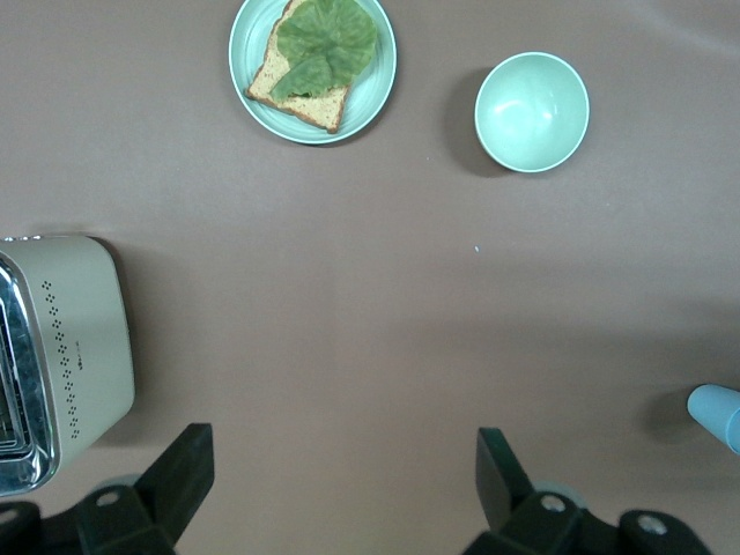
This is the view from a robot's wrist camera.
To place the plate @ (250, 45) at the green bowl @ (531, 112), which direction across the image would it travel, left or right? Right
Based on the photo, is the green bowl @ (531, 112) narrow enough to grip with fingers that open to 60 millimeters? No
